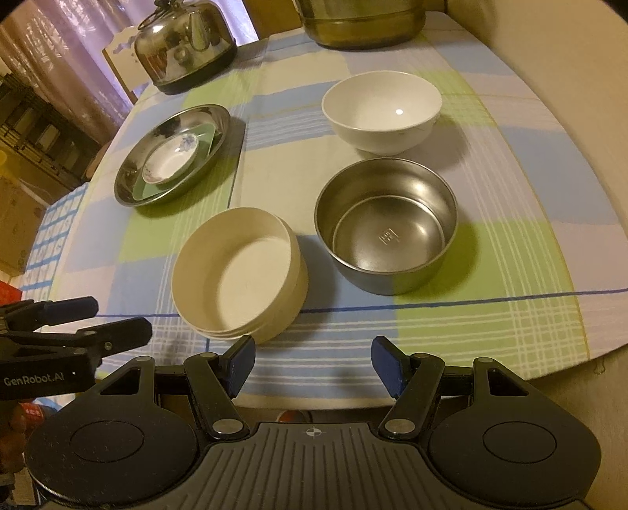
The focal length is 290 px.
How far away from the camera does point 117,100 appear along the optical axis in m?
1.385

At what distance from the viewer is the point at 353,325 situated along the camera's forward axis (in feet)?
0.762

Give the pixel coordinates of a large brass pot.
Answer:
(365,20)

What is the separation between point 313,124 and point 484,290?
0.289m

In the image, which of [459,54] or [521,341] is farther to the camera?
[459,54]

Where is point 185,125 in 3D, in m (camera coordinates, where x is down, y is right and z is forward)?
(-0.244, -0.213, 0.417)

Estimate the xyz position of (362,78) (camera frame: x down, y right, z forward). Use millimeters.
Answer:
(-223, 59, 284)

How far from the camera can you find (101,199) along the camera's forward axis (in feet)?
1.418

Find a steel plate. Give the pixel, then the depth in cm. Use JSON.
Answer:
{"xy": [129, 184], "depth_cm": 38.5}

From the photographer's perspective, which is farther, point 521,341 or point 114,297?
point 114,297

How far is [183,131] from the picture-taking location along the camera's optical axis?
1.375 feet

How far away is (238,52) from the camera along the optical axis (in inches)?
22.28

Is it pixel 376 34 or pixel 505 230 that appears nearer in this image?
pixel 505 230

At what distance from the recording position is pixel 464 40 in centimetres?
38.7

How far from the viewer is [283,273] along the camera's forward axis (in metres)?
0.265

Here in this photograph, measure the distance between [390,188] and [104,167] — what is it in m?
0.586

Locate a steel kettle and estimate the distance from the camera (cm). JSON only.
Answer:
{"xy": [184, 43], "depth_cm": 42.9}

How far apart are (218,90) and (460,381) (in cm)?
61.4

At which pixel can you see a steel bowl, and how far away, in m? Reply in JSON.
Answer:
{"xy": [386, 228], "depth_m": 0.260}

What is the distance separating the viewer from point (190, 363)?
0.281 ft

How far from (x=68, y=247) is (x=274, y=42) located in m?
0.636

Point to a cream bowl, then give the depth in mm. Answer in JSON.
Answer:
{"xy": [236, 275], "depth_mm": 277}

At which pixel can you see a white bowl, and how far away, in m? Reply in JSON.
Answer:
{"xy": [380, 108], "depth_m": 0.291}
